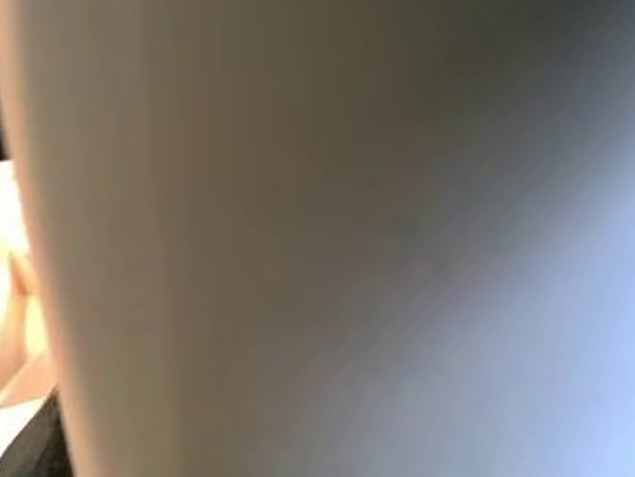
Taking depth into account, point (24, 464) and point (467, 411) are 4 cm apart.
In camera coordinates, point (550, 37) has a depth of 5 cm.
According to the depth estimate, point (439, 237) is 5 cm from the camera.
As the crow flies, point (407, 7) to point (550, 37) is 1 cm.
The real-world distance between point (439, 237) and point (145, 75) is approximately 2 cm.
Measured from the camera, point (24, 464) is 6 cm away.
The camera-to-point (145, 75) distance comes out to 4 cm.
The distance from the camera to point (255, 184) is 5 cm.
